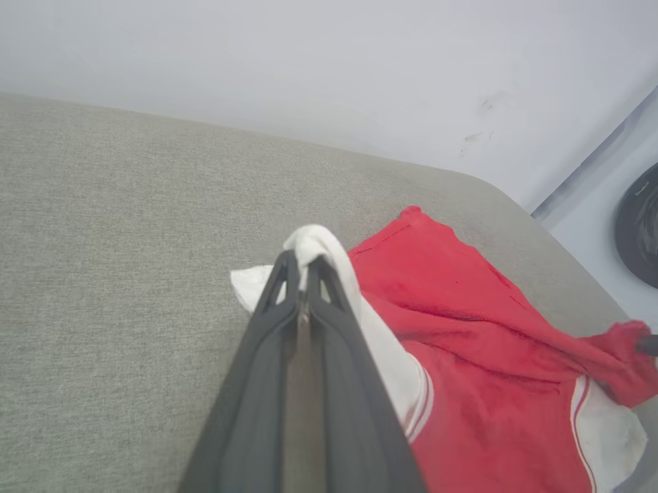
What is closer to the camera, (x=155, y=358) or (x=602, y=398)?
(x=155, y=358)

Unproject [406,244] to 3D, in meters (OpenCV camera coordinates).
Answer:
(0.082, -0.003, 0.364)

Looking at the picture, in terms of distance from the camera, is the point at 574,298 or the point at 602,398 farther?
the point at 574,298

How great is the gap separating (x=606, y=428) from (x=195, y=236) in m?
0.415

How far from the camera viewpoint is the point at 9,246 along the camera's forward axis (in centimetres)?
21.1

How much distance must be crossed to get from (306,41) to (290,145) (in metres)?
0.245

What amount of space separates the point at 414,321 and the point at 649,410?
322 millimetres

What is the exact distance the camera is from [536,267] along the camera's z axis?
18.55 inches

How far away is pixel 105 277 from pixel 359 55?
1.947 ft

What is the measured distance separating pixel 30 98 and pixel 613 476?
0.693 meters

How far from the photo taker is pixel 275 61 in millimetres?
583

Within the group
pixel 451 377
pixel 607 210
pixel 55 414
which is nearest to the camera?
pixel 55 414

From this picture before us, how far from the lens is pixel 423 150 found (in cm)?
84.8

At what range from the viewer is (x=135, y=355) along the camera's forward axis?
0.200 meters

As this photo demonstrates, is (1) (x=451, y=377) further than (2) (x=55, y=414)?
Yes

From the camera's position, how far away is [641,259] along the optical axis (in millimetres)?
1079

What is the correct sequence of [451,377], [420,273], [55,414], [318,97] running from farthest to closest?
[318,97], [420,273], [451,377], [55,414]

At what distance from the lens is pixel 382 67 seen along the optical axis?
2.148 ft

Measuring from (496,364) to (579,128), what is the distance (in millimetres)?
1011

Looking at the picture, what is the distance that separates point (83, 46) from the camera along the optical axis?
477mm

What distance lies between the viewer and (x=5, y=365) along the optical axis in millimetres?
169

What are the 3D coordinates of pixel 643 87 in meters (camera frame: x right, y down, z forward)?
(0.909, -0.457, 0.941)

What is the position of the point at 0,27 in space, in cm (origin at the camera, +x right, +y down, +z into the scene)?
(-47.2, -31.5, 42.9)
